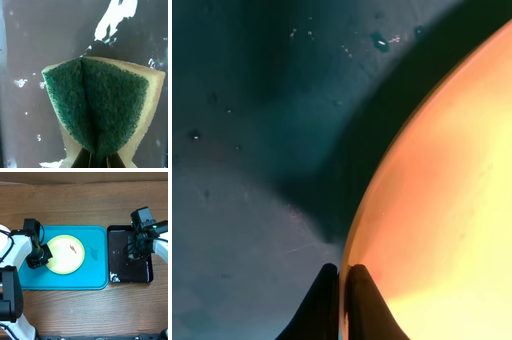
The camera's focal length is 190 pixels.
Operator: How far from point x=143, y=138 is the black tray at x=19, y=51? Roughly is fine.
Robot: 15 centimeters
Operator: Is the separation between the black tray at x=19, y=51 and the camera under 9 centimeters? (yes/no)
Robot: no
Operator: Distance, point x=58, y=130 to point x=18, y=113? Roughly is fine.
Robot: 4 centimeters
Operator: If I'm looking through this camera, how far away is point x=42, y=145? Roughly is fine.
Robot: 20 centimeters
